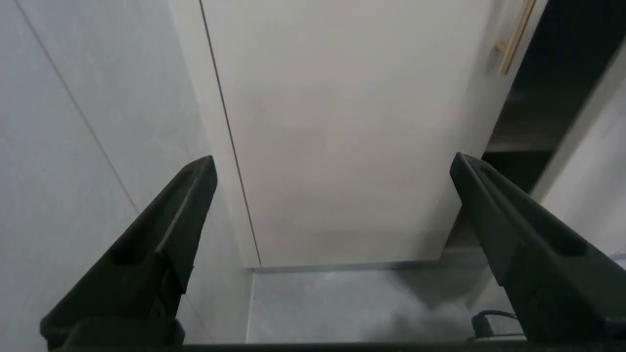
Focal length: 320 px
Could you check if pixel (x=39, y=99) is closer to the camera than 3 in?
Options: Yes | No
No

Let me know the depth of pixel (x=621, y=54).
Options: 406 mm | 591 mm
406 mm

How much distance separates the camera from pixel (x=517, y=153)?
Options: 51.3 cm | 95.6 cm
51.3 cm

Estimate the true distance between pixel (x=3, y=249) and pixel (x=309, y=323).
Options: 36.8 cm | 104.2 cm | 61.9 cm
61.9 cm

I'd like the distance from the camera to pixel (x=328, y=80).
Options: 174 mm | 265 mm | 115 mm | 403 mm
403 mm

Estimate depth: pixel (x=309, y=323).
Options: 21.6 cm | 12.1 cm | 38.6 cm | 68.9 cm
68.9 cm

